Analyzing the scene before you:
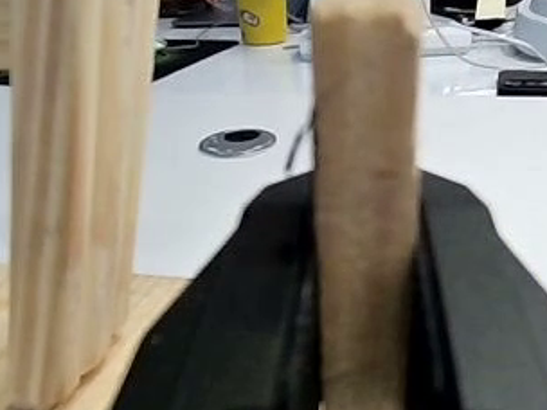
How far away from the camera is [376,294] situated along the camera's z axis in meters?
0.068

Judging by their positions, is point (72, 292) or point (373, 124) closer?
point (373, 124)

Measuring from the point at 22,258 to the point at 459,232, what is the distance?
11.6 centimetres

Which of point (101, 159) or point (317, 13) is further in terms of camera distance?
point (101, 159)

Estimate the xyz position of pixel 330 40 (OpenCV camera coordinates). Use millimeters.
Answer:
(6, -19, 60)

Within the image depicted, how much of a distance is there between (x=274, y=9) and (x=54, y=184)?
0.656 meters

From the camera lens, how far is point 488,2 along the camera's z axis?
0.726 meters

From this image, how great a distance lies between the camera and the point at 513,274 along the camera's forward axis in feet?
0.206

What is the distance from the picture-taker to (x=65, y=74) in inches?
4.97

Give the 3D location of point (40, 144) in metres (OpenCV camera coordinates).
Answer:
(-0.053, -0.014, 0.134)

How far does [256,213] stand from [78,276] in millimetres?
87

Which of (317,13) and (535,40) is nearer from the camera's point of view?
(317,13)

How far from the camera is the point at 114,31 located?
12.9 centimetres

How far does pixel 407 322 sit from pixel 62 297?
0.352ft

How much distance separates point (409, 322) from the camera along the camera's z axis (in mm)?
69

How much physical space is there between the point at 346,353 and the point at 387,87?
35mm

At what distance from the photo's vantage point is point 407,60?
5.9cm

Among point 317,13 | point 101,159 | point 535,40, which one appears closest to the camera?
point 317,13

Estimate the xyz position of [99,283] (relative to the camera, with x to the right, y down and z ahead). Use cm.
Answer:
(-4.6, 2.1, 15.7)

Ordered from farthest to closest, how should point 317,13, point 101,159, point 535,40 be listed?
point 535,40 → point 101,159 → point 317,13

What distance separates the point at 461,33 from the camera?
58.3 centimetres

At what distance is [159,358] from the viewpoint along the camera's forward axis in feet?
0.206
